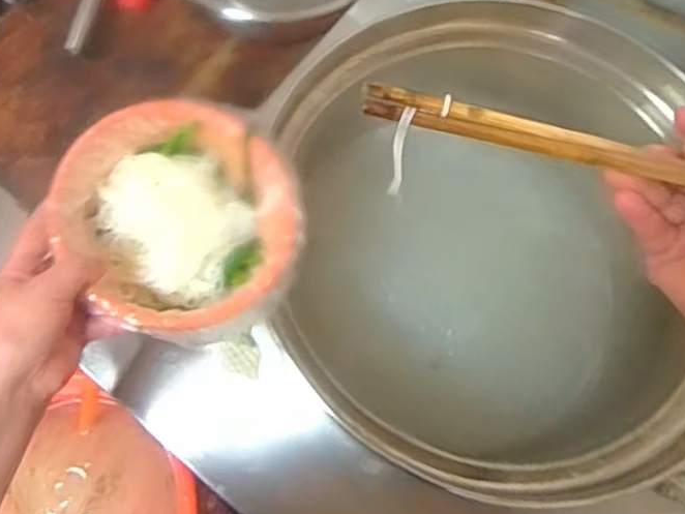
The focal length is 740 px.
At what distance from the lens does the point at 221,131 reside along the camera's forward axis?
593mm

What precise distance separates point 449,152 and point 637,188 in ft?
1.540

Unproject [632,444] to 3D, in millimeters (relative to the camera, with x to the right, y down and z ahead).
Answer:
(244, 157, 696)

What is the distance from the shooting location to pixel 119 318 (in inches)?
20.07

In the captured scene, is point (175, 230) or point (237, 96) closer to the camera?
point (175, 230)

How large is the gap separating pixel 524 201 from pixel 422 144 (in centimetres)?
13.6

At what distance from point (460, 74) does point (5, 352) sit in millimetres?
585

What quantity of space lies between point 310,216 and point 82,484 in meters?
0.718

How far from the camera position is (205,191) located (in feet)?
1.972

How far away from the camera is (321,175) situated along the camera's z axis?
837 mm

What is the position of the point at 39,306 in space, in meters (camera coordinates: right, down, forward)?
(-0.201, 0.033, 0.470)

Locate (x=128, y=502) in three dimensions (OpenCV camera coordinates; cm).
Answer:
(-36.8, 41.6, 126.4)

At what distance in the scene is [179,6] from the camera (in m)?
0.906

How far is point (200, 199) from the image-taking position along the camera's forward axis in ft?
1.968

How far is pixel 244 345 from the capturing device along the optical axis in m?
0.679

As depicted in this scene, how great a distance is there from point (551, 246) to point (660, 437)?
0.277 metres

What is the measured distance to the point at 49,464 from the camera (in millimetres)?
1245

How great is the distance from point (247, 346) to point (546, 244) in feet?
1.342

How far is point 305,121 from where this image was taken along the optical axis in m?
0.720
